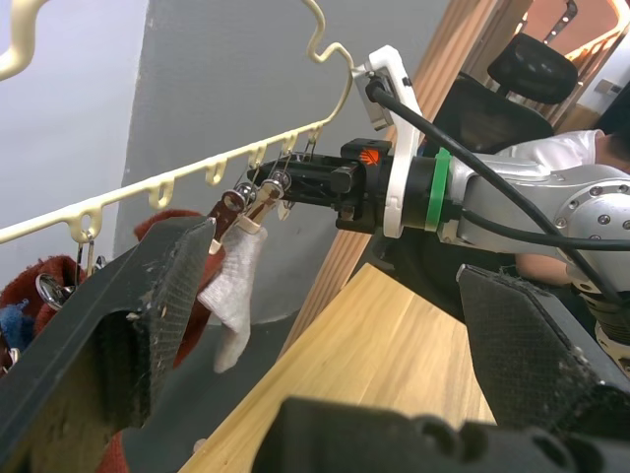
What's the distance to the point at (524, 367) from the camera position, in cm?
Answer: 7.6 centimetres.
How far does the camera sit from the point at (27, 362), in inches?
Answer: About 2.4 inches from the camera.
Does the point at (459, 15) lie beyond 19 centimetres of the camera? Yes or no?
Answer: yes
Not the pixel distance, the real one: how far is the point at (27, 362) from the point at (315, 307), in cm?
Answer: 64.3 centimetres or so.
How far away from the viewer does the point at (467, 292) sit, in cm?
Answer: About 10.7 centimetres.
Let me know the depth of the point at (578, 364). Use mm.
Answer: 65 millimetres or so.
